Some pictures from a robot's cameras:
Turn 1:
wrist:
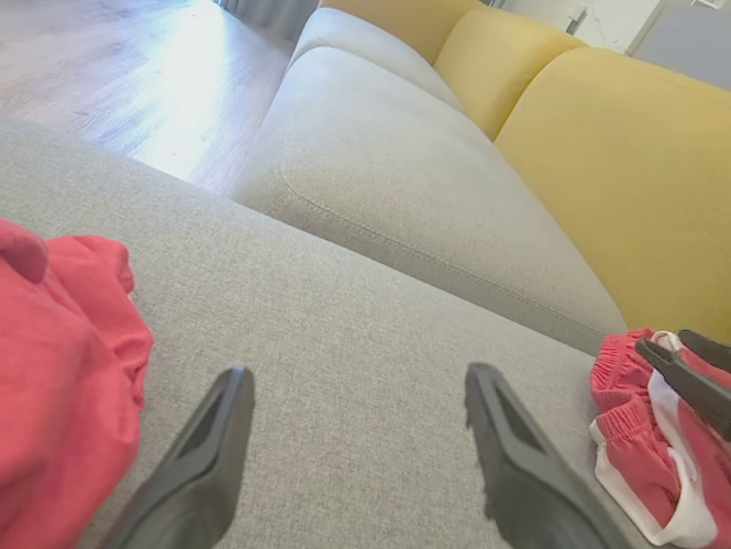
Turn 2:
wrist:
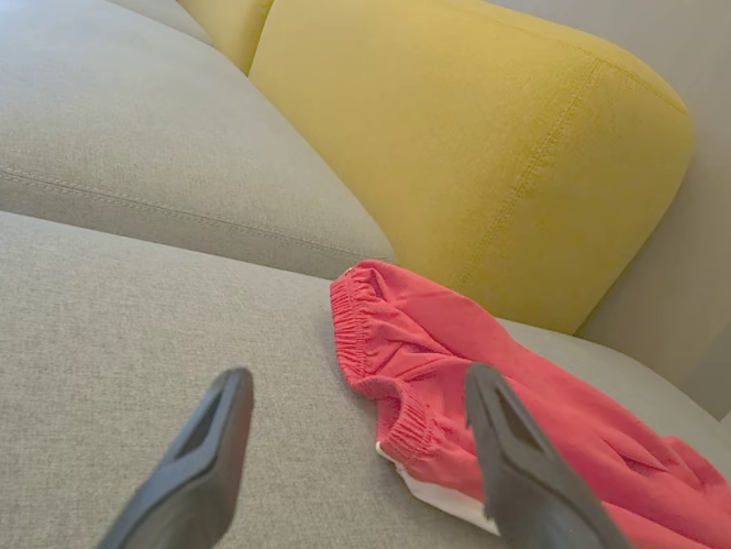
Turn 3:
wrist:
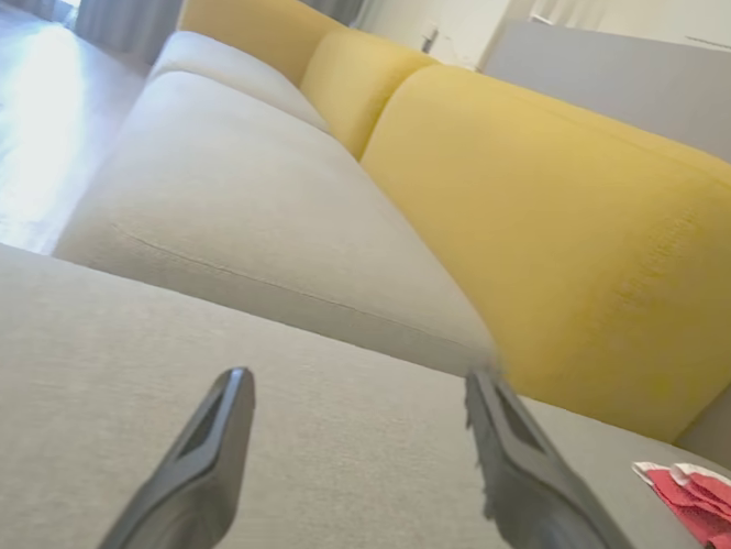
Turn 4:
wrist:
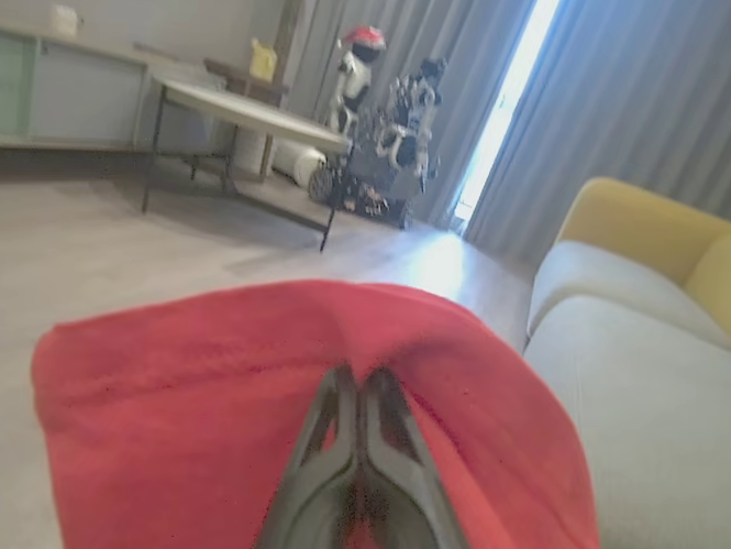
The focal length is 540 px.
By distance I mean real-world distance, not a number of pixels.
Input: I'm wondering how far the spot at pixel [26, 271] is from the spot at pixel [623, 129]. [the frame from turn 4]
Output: 3312 mm.
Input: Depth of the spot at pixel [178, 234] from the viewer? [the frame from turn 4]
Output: 1905 mm.
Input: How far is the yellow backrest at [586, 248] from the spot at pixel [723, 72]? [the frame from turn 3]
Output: 587 mm.
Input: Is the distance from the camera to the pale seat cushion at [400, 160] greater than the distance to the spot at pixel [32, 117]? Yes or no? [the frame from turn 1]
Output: No.
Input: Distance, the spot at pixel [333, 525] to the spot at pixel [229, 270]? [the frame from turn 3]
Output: 371 mm.
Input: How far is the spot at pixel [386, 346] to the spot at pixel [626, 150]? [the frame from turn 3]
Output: 448 mm.
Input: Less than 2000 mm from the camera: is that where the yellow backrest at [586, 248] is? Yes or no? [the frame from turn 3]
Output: Yes.
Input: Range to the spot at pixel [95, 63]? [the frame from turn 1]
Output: 1635 mm.
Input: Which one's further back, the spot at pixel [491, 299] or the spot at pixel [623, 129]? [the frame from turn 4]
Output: The spot at pixel [623, 129].
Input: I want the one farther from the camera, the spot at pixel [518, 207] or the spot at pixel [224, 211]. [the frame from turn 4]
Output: The spot at pixel [518, 207].
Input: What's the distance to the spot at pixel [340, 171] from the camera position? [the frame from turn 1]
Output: 658 mm.
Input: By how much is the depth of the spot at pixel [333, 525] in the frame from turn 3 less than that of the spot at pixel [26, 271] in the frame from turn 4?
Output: 1061 mm.
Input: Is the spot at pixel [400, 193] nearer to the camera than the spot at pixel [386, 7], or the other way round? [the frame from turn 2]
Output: The spot at pixel [400, 193].
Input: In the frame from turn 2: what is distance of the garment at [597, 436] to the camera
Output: 317 mm.
